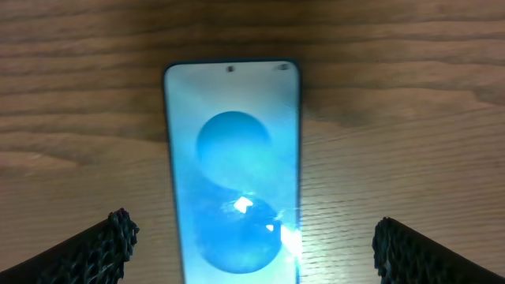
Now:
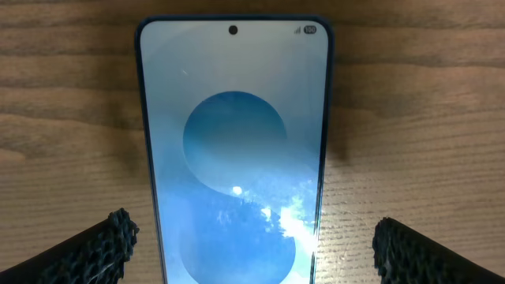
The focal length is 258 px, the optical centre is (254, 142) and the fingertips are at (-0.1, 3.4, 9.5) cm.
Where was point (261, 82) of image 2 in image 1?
[251, 103]
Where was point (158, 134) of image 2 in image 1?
[179, 144]
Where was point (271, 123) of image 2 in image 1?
[259, 134]
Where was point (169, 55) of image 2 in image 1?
[186, 88]
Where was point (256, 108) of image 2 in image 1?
[248, 123]
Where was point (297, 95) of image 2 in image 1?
[277, 112]
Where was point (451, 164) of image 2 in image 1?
[401, 161]
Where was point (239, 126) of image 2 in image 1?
[237, 136]
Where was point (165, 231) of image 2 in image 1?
[183, 220]
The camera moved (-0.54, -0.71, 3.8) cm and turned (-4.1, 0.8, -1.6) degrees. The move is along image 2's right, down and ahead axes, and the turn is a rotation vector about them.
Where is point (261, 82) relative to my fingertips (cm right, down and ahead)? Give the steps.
Match in image 1: (251, 103)
Lens distortion: small
With the camera's turn undone = (251, 103) rotated by (4.1, -0.8, 1.6) degrees = (249, 84)
Shift in x = 249 - 261 = -12 px
Pixels from centre = 249 - 254 = -5 px
Depth = (focal length * move right - pixels from centre * move ahead) / shift = (258 * (-0.54) - (-5) * 3.8) / (-12) = (-139.32 - (-19)) / (-12) = -120.32 / (-12) = 10.0 cm
Right of the camera = (x - centre x) * depth / focal length = (261 - 254) * 10.0 / 258 = 0.3 cm
Down from the camera = (y - centre y) * depth / focal length = (82 - 142) * 10.0 / 258 = -2.3 cm
Offset = (right, down, depth) - fingertips = (0.3, -2.3, 10.0) - (-0.1, 3.4, 9.5) = (0.4, -5.7, 0.5) cm
Between the fingers? no
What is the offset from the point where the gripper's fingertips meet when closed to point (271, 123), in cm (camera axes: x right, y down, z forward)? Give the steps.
Match in image 1: (259, 134)
Lens distortion: small
With the camera's turn undone = (259, 134) rotated by (4.1, -0.8, 1.6) degrees = (256, 116)
Shift in x = 256 - 271 = -15 px
Pixels from centre = 256 - 254 = 2 px
Depth = (focal length * move right - pixels from centre * move ahead) / shift = (258 * (-0.54) - 2 * 3.8) / (-15) = (-139.32 - 7.6) / (-15) = -146.92 / (-15) = 9.8 cm
Right of the camera = (x - centre x) * depth / focal length = (271 - 254) * 9.8 / 258 = 0.6 cm
Down from the camera = (y - centre y) * depth / focal length = (123 - 142) * 9.8 / 258 = -0.7 cm
Offset = (right, down, depth) - fingertips = (0.6, -0.7, 9.8) - (-0.1, 3.4, 9.5) = (0.7, -4.1, 0.3) cm
Between the fingers? no
